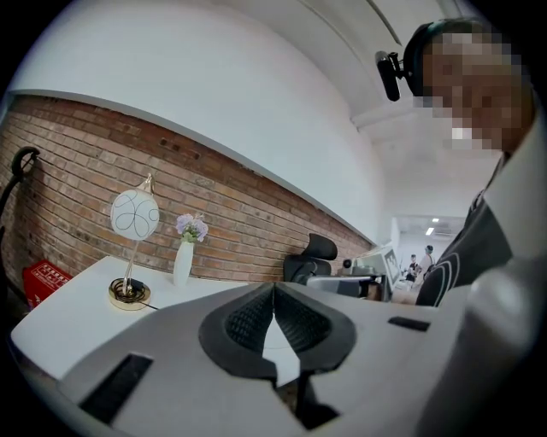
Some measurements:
**Question:** Is the camera more than 100 cm away from the surface at (176, 193)? (Y/N)
**Answer:** N

**Question:** From where this photo was taken, how far away is the surface at (363, 234)?
**Answer:** 158.1 cm

**Question:** Which one's nearer, the surface at (170, 201) or the surface at (307, 127)?
**Answer:** the surface at (170, 201)

**Question:** Now find how far the surface at (365, 187) is from the surface at (307, 127).
**Answer:** 124.9 cm

**Question:** Measure the surface at (176, 193) to the surface at (287, 135), straight line.
**Answer:** 74.2 cm

